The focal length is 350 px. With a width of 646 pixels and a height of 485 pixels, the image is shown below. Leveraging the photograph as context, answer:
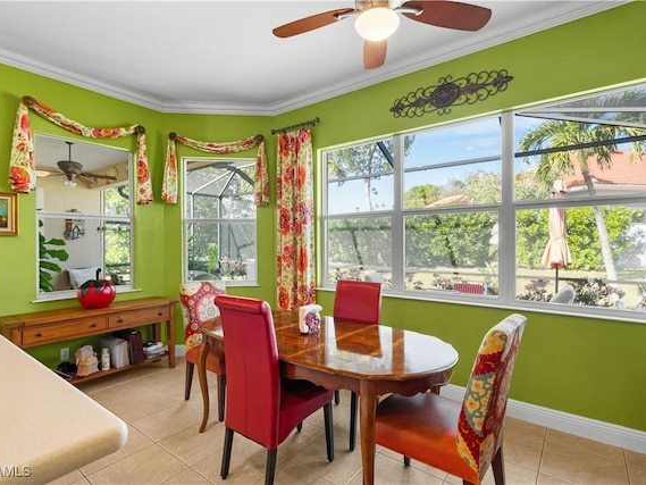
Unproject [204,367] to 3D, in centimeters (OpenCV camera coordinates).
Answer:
(-81, 86, 237)

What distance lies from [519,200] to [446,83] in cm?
118

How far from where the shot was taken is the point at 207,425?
8.21ft

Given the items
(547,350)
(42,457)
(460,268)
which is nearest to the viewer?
(42,457)

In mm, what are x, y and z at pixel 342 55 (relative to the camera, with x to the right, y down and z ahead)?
(167, -1649, 3057)

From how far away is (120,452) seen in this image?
2177mm

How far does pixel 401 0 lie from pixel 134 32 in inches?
84.5

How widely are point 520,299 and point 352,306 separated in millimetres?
1302

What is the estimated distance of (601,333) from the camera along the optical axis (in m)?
2.35

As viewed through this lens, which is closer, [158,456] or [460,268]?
[158,456]

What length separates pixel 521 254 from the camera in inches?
108

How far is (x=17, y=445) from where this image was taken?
54 centimetres

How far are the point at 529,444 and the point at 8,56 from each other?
499cm

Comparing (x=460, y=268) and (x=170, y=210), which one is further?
(x=170, y=210)

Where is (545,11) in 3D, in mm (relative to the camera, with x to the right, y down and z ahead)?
(1573, -1632, 2491)

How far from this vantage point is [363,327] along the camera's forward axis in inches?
93.8

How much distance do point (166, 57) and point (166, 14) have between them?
64cm

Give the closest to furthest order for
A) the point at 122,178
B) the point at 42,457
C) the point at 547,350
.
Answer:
1. the point at 42,457
2. the point at 547,350
3. the point at 122,178

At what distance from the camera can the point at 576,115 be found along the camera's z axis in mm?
2551

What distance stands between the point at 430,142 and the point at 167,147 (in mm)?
2887

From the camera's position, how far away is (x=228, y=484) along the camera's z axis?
189cm

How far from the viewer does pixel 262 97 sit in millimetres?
3933

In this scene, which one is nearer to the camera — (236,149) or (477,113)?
(477,113)
